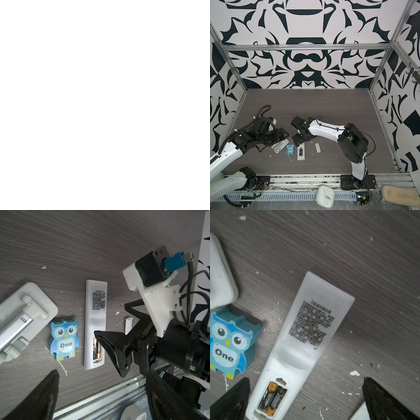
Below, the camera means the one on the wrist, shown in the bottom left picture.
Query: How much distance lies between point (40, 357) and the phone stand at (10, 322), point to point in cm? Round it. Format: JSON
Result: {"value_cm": 8}
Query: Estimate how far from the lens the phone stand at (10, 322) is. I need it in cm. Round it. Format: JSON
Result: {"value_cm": 16}
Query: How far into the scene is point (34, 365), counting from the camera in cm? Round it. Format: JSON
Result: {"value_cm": 21}
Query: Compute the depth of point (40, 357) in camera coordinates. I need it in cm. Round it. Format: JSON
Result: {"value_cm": 21}
